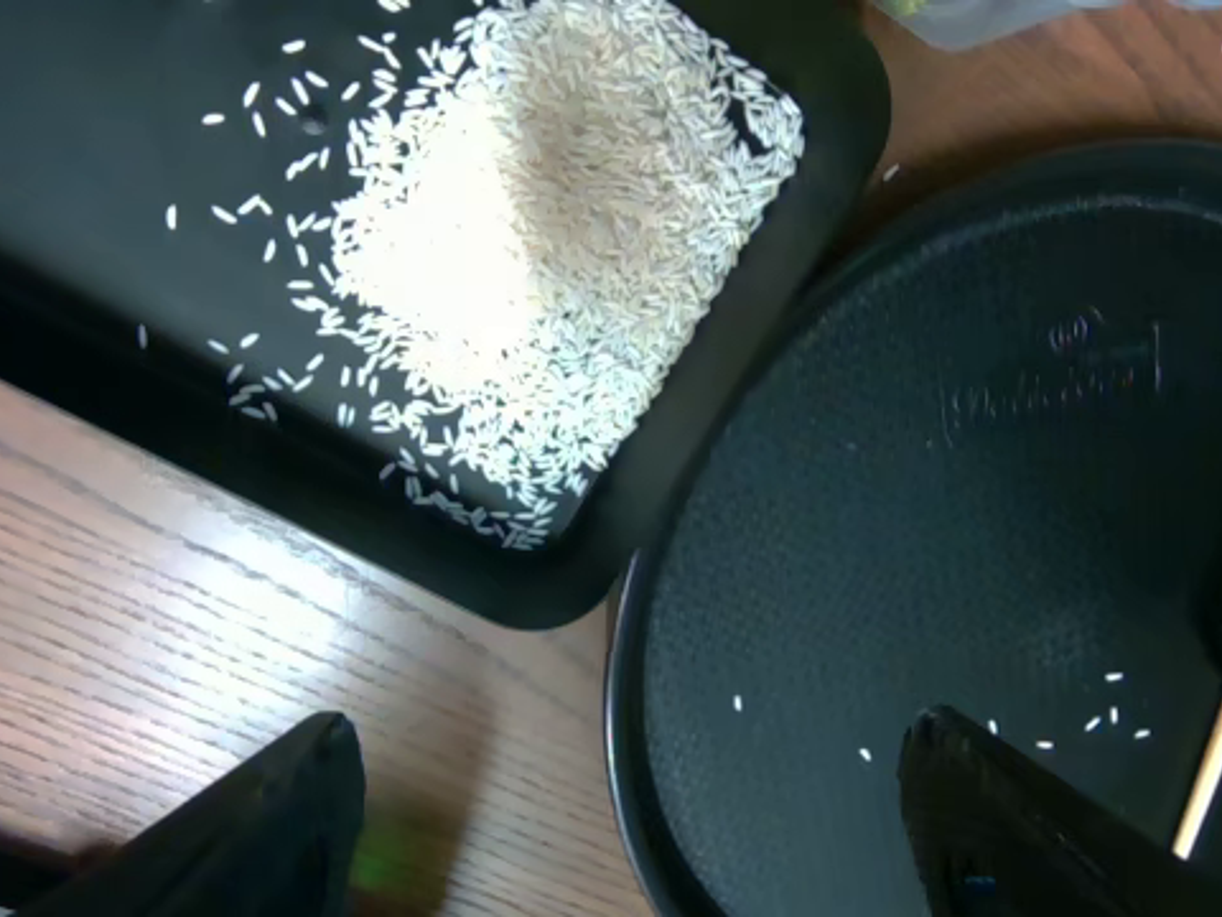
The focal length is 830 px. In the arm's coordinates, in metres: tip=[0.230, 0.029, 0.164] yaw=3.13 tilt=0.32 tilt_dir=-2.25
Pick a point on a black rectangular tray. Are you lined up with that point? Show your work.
Black rectangular tray: pixel (14, 143)
Spot straight below the gripper: (521, 455)
Offset right in the picture ≈ -0.133 m
Offset up in the picture ≈ 0.088 m
Picture right, in the arm's axes = (cos(yaw), sin(yaw)) = (cos(3.13), sin(3.13)) = (-1.000, 0.012)
Picture up, in the arm's axes = (-sin(yaw), cos(yaw)) = (-0.012, -1.000)
Move = offset right × picture right + offset up × picture up = -0.133 × (-1.000, 0.012) + 0.088 × (-0.012, -1.000) = (0.132, -0.090) m
Target = tip + move = (0.230, 0.029) + (0.132, -0.090) = (0.362, -0.061) m
Distance to move = √(0.132² + (-0.090)²) = 0.160 m
Lined up (within 0.02 m)? 0.160 ≥ 0.02, so no
